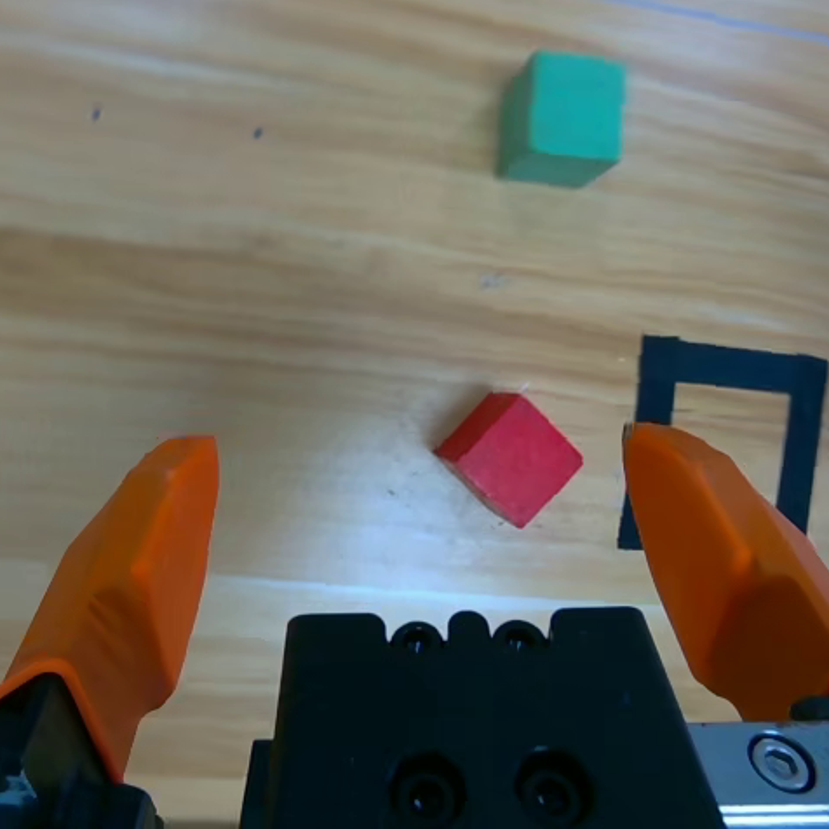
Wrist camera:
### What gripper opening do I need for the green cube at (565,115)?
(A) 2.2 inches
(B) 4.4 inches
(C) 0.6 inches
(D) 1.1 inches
(A) 2.2 inches

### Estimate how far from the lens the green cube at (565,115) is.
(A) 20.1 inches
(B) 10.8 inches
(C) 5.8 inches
(B) 10.8 inches

